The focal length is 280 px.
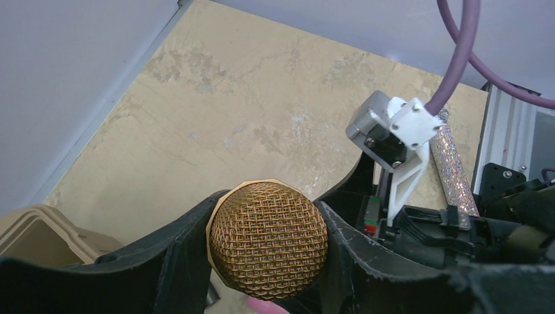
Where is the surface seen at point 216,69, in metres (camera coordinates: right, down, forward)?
(-0.142, -0.194, 0.606)

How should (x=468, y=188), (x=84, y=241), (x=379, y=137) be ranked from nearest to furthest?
(x=379, y=137) → (x=84, y=241) → (x=468, y=188)

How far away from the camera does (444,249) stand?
0.178 m

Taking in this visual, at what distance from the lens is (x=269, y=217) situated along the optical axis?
11.1 cm

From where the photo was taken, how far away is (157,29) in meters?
0.648

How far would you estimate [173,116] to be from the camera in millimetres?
564

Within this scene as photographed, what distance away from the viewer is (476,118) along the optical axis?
56.7 cm

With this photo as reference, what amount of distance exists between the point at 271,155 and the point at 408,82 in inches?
13.27

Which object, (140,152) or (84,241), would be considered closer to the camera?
(84,241)

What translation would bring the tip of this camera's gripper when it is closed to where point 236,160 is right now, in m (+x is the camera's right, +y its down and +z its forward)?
(-0.077, -0.022, 0.382)

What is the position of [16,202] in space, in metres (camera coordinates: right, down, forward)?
(-0.469, 0.076, 0.492)

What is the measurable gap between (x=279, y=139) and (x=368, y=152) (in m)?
0.383

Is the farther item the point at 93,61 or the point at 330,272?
the point at 93,61

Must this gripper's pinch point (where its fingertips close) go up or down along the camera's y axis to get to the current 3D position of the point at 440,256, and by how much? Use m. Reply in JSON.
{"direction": "down", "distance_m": 0.037}

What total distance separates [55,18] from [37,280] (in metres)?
0.563

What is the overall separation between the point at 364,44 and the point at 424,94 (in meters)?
0.179

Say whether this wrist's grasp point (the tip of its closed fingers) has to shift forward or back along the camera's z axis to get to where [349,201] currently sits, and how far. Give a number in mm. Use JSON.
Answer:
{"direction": "forward", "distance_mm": 120}

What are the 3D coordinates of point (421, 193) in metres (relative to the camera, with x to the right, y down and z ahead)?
(0.254, 0.063, 0.510)

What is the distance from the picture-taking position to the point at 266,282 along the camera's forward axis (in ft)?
0.341

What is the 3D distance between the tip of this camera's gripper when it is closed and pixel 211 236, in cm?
4.1

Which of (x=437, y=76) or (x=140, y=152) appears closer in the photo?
(x=140, y=152)

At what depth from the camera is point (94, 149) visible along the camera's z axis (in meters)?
0.537

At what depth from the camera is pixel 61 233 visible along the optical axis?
1.013 ft

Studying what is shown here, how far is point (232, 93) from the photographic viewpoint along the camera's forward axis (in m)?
0.585

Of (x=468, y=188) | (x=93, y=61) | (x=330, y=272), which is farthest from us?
(x=93, y=61)

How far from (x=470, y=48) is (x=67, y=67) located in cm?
59.2

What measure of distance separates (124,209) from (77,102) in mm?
228
